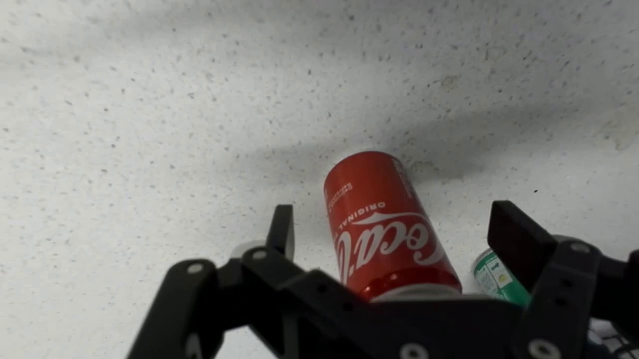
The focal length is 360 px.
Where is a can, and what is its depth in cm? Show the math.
Location: (385, 224)
Edges: (336, 258), (426, 214)
Size in pixels = sqrt((426 - 336)^2 + (258 - 214)^2) = 100 px
Actual size ≈ 5.1 cm
Depth = focal length * actual size / size in pixels = 360 * 5.1 / 100 = 18.4 cm
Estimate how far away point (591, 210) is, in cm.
30.3
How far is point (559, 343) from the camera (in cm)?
7.0
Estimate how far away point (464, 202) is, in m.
0.277
